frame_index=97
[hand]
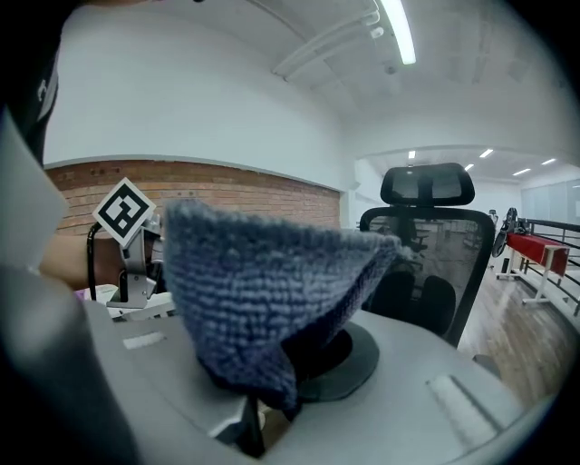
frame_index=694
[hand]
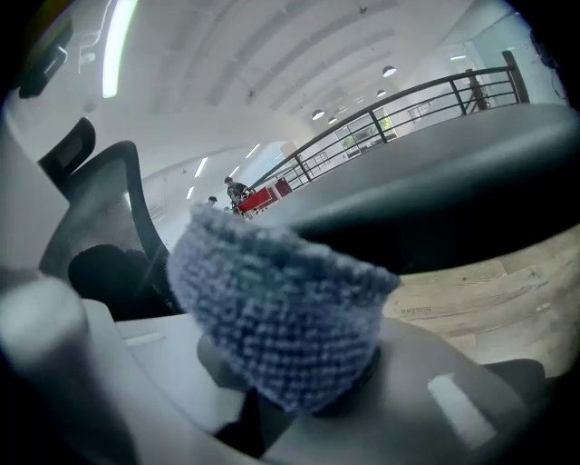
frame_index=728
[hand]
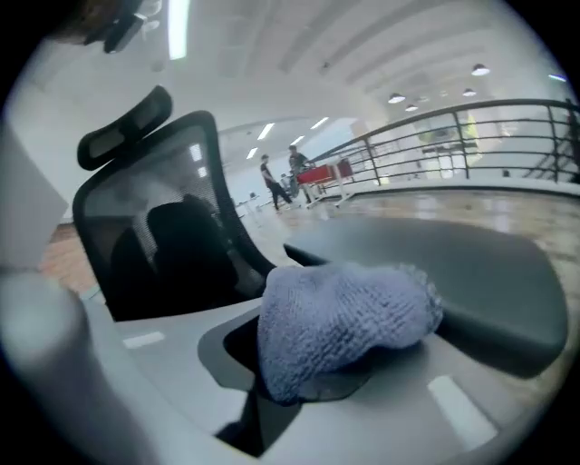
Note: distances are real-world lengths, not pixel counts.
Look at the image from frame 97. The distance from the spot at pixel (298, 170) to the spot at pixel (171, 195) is 1275 mm.
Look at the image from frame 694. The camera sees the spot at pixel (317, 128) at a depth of 4067 mm.
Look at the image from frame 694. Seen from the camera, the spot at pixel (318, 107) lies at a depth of 3374 mm.
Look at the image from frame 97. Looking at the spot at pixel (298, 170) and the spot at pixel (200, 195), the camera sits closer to the spot at pixel (200, 195).
